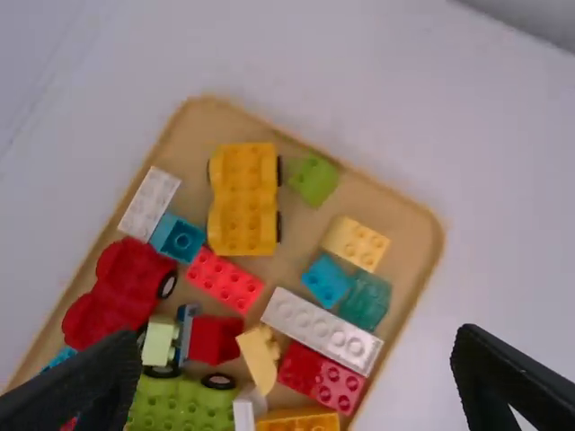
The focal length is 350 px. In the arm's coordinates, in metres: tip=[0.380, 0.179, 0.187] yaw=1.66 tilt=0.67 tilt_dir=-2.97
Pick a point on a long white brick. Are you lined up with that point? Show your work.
Long white brick: pixel (322, 329)
Where the gripper would land, going straight down: (312, 312)
Gap right in the image: about 0.009 m
Gap up in the image: about -0.014 m
Image right, in the arm's axes = (cos(yaw), sin(yaw)) = (cos(1.66), sin(1.66)) = (-0.089, 0.996)
Image up, in the arm's axes = (-sin(yaw), cos(yaw)) = (-0.996, -0.089)
Move = gap right * image right + gap up * image up = 0.009 * (-0.089, 0.996) + (-0.014) * (-0.996, -0.089) = (0.013, 0.010) m
Target = tip + move = (0.380, 0.179) + (0.013, 0.010) = (0.393, 0.189) m
Distance to move = sqrt(0.013^2 + 0.010^2) = 0.016 m
Lined up (within 0.02 m)? 0.016 < 0.02, so yes
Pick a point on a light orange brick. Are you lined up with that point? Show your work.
Light orange brick: pixel (357, 243)
Where the gripper would land, going straight down: (312, 312)
Gap right in the image: about 0.038 m
Gap up in the image: about 0.056 m
Image right, in the arm's axes = (cos(yaw), sin(yaw)) = (cos(1.66), sin(1.66)) = (-0.089, 0.996)
Image up, in the arm's axes = (-sin(yaw), cos(yaw)) = (-0.996, -0.089)
Move = gap right * image right + gap up * image up = 0.038 * (-0.089, 0.996) + 0.056 * (-0.996, -0.089) = (-0.059, 0.033) m
Target = tip + move = (0.380, 0.179) + (-0.059, 0.033) = (0.321, 0.212) m
Distance to move = sqrt((-0.059)^2 + 0.033^2) = 0.068 m
Lined up (within 0.02 m)? 0.068 >= 0.02, so no
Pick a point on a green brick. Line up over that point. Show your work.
Green brick: pixel (314, 178)
Where the gripper would land, going straight down: (312, 312)
Gap right in the image: about 0.003 m
Gap up in the image: about 0.111 m
Image right, in the arm's axes = (cos(yaw), sin(yaw)) = (cos(1.66), sin(1.66)) = (-0.089, 0.996)
Image up, in the arm's axes = (-sin(yaw), cos(yaw)) = (-0.996, -0.089)
Move = gap right * image right + gap up * image up = 0.003 * (-0.089, 0.996) + 0.111 * (-0.996, -0.089) = (-0.111, -0.007) m
Target = tip + move = (0.380, 0.179) + (-0.111, -0.007) = (0.269, 0.172) m
Distance to move = sqrt((-0.111)^2 + (-0.007)^2) = 0.111 m
Lined up already (within 0.02 m)? 0.111 >= 0.02, so no
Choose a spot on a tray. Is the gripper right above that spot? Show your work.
Tray: pixel (421, 235)
Where the gripper would land, going straight down: (312, 312)
Gap right in the image: about 0.097 m
Gap up in the image: about 0.066 m
Image right, in the arm's axes = (cos(yaw), sin(yaw)) = (cos(1.66), sin(1.66)) = (-0.089, 0.996)
Image up, in the arm's axes = (-sin(yaw), cos(yaw)) = (-0.996, -0.089)
Move = gap right * image right + gap up * image up = 0.097 * (-0.089, 0.996) + 0.066 * (-0.996, -0.089) = (-0.074, 0.091) m
Target = tip + move = (0.380, 0.179) + (-0.074, 0.091) = (0.306, 0.270) m
Distance to move = sqrt((-0.074)^2 + 0.091^2) = 0.117 m
Lined up (within 0.02 m)? 0.117 >= 0.02, so no
